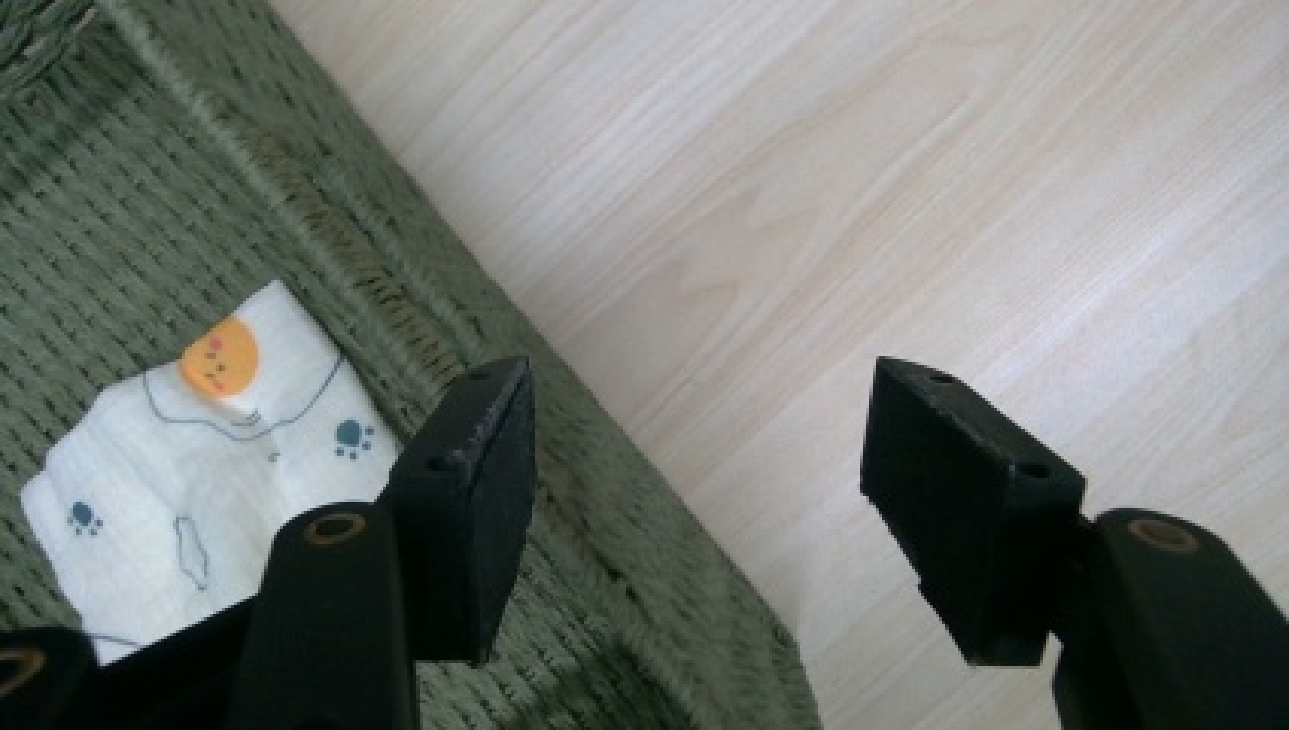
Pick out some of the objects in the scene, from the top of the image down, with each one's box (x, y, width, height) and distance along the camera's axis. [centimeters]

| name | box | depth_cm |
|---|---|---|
| green woven basket | [0, 0, 818, 727] | 26.8 |
| white patterned cloth | [21, 280, 377, 383] | 25.3 |

